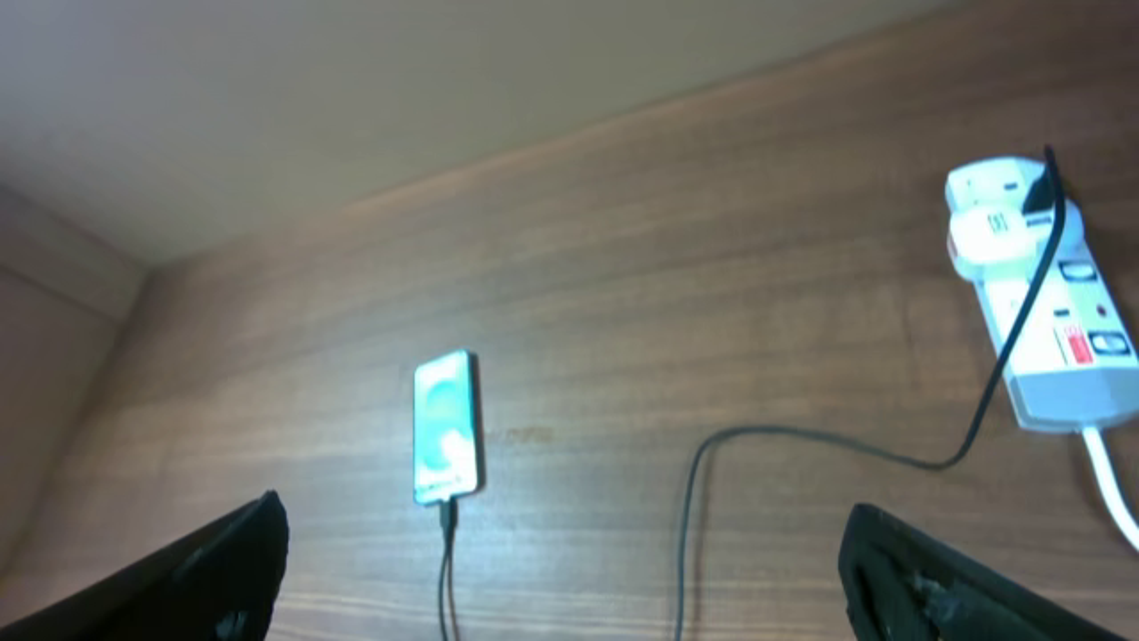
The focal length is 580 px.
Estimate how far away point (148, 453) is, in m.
0.754
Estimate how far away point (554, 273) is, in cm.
60.5
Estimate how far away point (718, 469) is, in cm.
44.3
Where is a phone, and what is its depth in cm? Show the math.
Pixel: (445, 408)
Edges: (447, 355), (447, 499)
Apparent size = 499 - 355 = 144 px
True size ≈ 14.8 cm
Distance = focal length · true size / apparent size = 580 · 14.8 / 144 = 59.6 cm
